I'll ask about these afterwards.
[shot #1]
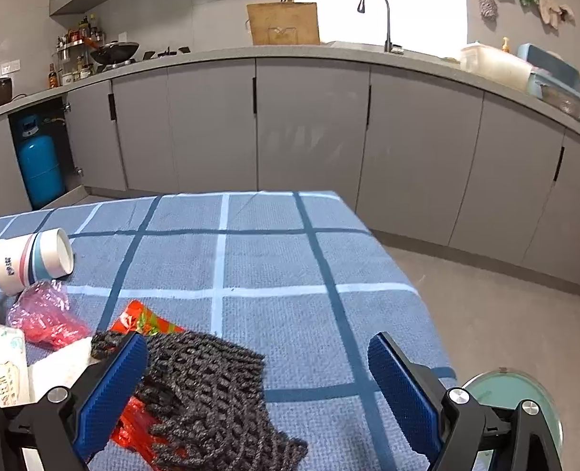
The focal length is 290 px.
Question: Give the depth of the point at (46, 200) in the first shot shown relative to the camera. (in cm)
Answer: 139.0 centimeters

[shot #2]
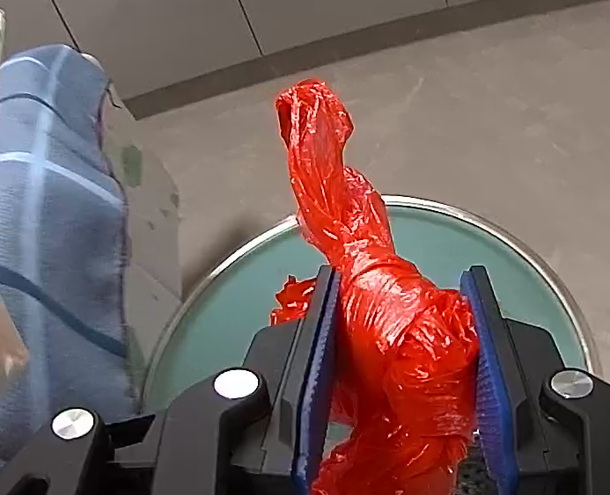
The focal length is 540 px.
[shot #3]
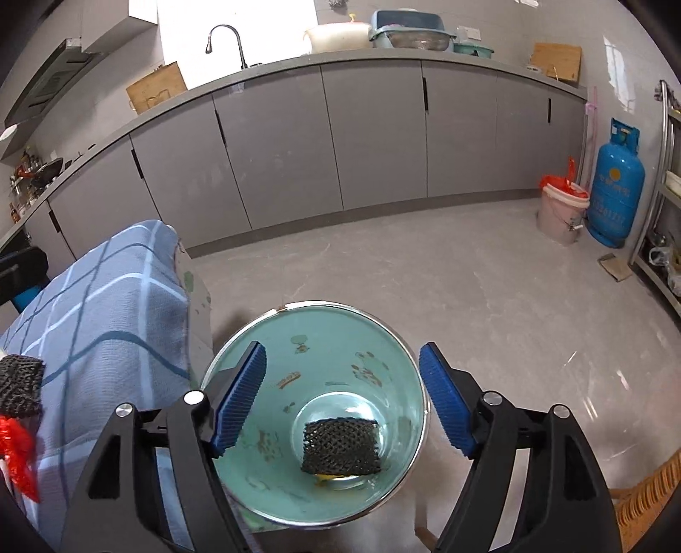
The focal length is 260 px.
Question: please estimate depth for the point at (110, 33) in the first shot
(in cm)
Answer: 153.4 centimeters

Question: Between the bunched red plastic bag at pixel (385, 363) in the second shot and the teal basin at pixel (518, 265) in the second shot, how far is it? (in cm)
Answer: 15.4 centimeters

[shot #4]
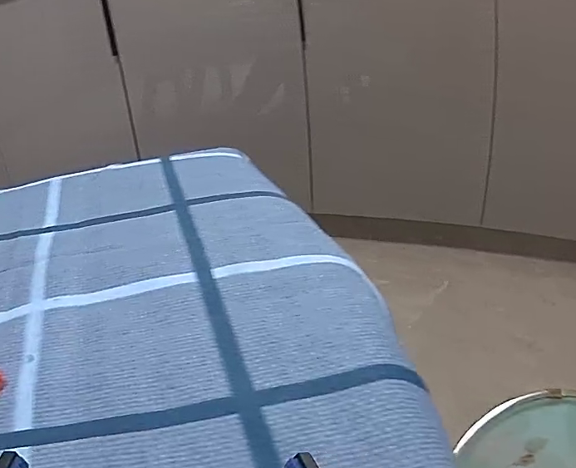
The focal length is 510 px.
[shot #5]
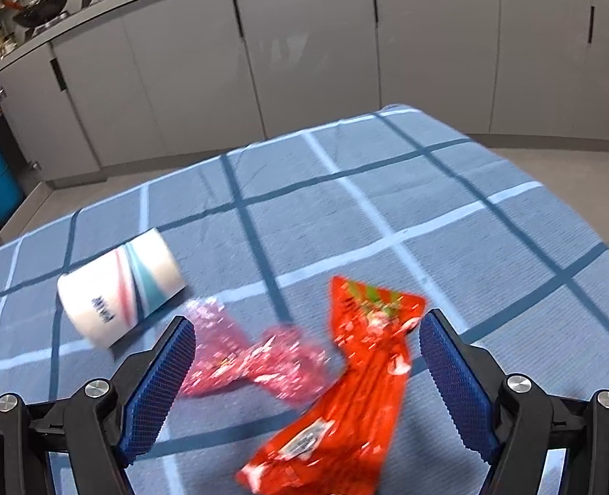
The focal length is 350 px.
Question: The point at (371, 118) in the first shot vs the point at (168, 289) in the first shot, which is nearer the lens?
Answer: The point at (168, 289) in the first shot

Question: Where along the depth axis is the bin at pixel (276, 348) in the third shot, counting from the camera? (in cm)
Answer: 29.9 centimeters

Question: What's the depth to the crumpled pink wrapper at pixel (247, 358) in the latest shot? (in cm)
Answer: 20.5 centimeters

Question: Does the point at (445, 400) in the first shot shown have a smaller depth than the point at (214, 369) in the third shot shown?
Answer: Yes

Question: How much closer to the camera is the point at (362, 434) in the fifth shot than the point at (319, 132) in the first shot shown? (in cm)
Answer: 89.5 centimeters

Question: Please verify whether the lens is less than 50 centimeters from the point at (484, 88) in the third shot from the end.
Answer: No

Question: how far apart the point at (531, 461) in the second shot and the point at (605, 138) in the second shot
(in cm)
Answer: 86.2 centimeters

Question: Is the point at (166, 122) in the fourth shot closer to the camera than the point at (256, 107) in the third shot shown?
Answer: No

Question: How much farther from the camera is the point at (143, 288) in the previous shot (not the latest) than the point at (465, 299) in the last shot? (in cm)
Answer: 6.5 centimeters

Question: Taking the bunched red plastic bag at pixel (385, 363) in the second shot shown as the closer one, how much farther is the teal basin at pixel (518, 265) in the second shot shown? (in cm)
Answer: 13.1 centimeters

